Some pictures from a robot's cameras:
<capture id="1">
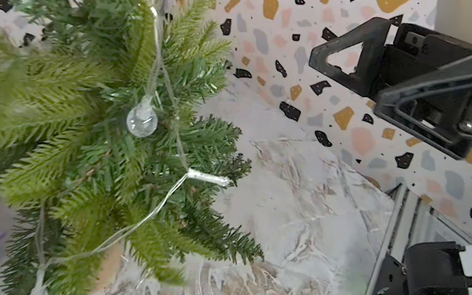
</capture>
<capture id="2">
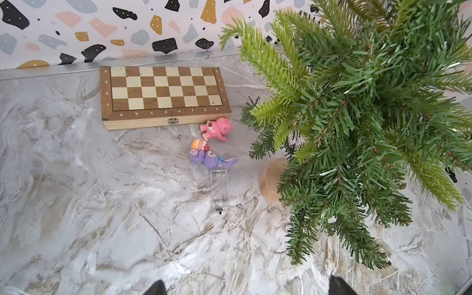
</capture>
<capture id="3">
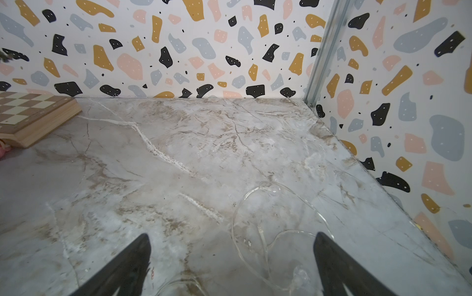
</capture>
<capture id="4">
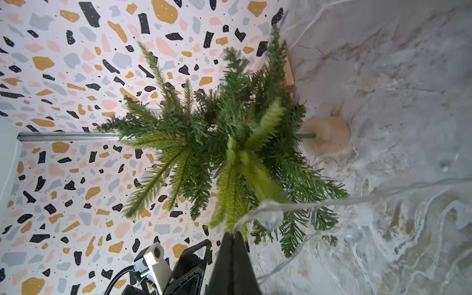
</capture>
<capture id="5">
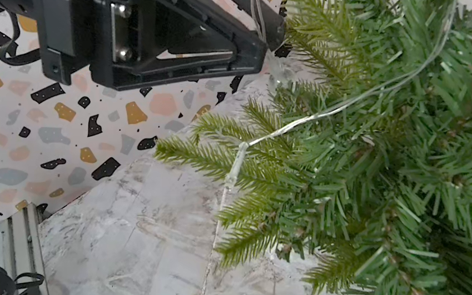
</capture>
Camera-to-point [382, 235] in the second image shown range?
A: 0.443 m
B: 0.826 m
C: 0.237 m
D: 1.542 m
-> A
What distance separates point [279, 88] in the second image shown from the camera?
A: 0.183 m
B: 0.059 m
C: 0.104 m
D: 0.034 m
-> A
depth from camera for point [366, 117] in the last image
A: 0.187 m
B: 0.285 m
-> A
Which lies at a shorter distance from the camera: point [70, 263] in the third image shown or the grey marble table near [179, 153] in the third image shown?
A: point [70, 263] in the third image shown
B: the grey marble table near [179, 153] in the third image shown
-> A
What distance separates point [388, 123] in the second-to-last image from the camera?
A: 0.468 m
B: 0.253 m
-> B
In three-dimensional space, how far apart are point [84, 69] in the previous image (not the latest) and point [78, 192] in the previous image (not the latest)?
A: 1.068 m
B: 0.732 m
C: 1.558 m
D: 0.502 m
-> D
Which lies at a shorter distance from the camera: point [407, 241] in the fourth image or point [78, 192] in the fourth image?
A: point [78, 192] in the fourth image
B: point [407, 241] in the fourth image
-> B
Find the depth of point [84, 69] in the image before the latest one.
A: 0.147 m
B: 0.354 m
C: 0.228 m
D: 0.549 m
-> D
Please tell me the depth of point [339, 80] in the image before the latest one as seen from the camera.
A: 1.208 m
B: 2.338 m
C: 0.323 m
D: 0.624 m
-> C
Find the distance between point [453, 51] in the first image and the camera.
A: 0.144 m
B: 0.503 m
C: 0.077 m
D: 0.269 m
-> D
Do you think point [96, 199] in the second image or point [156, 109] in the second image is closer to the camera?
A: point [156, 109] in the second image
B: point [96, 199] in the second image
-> B
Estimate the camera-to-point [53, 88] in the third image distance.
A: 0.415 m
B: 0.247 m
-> A
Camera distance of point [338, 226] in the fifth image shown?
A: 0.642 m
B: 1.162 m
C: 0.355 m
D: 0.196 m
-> D
